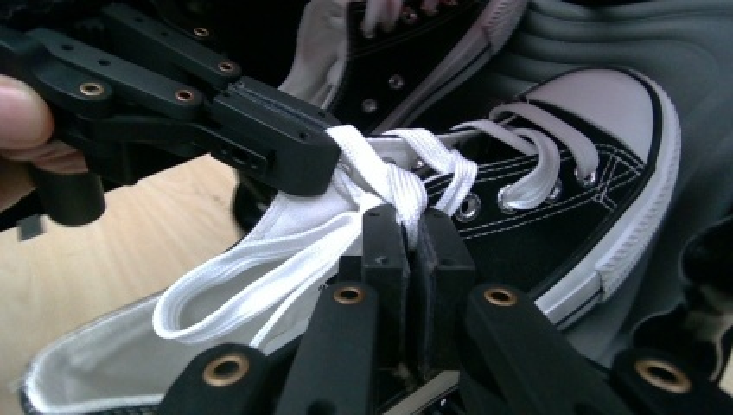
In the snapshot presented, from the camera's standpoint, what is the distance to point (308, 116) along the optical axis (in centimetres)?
11.6

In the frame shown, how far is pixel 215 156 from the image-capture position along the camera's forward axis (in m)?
0.125

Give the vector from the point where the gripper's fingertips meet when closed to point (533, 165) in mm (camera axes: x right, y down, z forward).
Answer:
(46, -20, 10)

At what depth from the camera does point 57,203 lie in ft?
0.508

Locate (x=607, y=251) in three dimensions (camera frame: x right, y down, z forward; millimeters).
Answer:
(71, 13, 110)

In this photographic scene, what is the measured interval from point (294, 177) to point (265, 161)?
0.046ft

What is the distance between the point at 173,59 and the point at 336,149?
7.9 cm

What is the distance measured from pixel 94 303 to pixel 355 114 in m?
0.305

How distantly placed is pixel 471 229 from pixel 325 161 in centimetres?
4.9

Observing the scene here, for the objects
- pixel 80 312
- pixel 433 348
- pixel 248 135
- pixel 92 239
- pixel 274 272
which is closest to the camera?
pixel 433 348

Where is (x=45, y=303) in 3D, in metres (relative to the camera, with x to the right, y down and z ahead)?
(-0.294, 0.088, 0.343)

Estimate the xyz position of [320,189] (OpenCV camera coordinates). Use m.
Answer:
(-0.013, -0.005, 0.112)

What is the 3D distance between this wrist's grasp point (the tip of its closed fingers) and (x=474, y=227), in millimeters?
25

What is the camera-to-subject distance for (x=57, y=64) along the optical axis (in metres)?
0.110

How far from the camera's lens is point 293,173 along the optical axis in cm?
10.8

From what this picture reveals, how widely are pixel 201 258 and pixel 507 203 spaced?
33.6cm

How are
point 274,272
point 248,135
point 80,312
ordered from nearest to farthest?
point 274,272 < point 248,135 < point 80,312

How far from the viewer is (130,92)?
0.369 ft

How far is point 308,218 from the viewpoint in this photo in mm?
117

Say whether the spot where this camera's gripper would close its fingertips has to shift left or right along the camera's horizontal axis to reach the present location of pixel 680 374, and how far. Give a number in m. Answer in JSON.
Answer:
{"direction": "right", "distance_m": 0.035}

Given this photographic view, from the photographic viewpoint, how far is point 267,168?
11.2 cm

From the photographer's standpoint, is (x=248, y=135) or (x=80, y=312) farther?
(x=80, y=312)

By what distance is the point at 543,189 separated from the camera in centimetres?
11.7

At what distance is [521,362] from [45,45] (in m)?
0.148

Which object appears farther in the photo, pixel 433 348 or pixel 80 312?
pixel 80 312

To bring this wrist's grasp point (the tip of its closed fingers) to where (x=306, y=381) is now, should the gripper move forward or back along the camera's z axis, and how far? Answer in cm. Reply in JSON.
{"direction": "back", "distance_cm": 6.4}

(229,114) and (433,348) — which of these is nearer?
(433,348)
